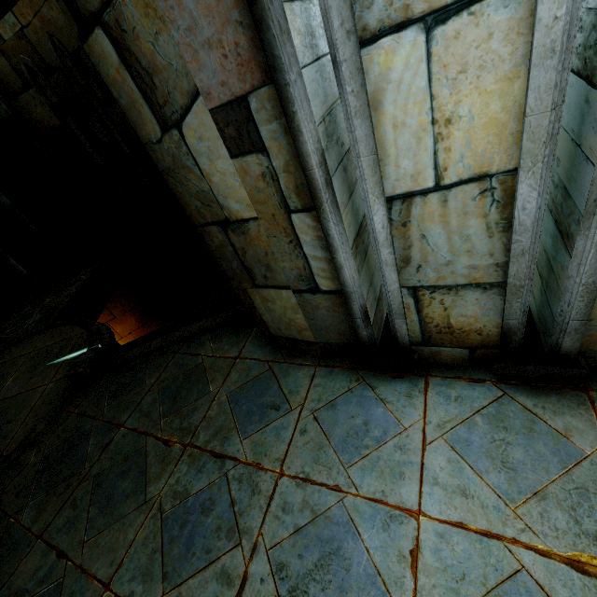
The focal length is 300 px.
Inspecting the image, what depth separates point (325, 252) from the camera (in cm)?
196

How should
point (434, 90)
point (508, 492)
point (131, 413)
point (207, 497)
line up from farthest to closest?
point (131, 413) → point (207, 497) → point (508, 492) → point (434, 90)

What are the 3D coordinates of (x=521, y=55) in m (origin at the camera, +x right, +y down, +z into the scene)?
(0.80, -0.87, 1.07)

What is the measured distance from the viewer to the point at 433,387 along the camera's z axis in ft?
7.38

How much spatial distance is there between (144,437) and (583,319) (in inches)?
137

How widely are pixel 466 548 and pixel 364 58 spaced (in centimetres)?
238

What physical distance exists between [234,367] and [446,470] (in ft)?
6.76

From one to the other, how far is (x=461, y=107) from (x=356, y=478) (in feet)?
6.96

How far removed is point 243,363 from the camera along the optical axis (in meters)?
3.12

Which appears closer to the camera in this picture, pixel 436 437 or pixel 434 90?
pixel 434 90

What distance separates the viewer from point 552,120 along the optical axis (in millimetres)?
1144

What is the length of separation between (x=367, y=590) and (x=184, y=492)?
1442mm

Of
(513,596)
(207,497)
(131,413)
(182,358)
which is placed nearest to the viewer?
(513,596)

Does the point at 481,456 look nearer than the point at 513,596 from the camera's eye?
No

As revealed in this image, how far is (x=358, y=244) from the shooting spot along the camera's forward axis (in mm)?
2041

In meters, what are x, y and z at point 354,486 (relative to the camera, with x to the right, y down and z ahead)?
(0.36, 1.22, 1.94)

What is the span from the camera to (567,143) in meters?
1.50

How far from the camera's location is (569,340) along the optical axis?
1.76 meters

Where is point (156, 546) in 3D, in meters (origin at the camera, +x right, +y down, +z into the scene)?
(-0.99, 1.72, 2.08)

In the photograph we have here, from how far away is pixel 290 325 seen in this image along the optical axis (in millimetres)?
2699

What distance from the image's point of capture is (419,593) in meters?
1.49

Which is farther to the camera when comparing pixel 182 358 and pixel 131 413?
pixel 182 358

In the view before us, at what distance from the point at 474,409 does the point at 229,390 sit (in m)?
2.08
